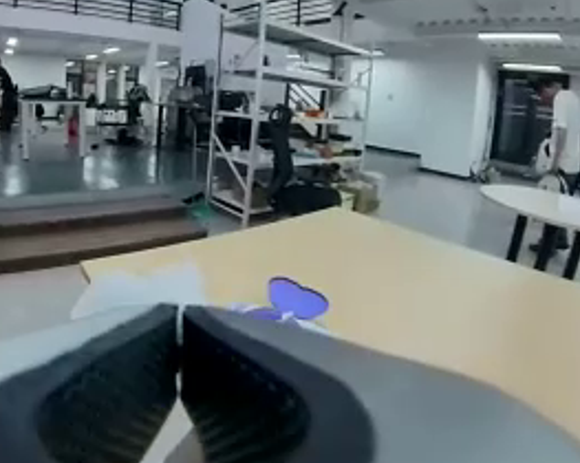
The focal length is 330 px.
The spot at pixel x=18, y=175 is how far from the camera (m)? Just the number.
2.52
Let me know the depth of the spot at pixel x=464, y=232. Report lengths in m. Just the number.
4.08
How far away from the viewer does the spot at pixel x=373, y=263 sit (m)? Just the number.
0.98
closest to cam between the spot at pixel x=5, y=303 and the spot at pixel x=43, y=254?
spot at pixel x=5, y=303
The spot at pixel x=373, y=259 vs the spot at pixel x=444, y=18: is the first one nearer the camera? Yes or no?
Yes.
